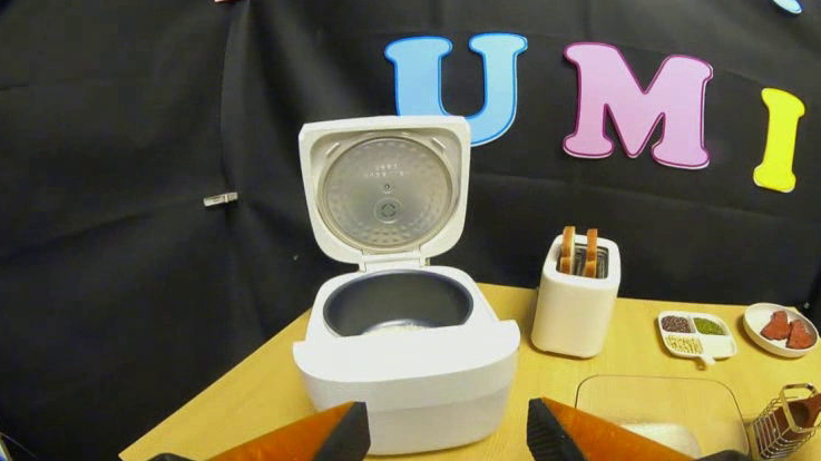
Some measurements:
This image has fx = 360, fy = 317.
The span of the lid at (381, 162) from edge to edge is 9.2in.
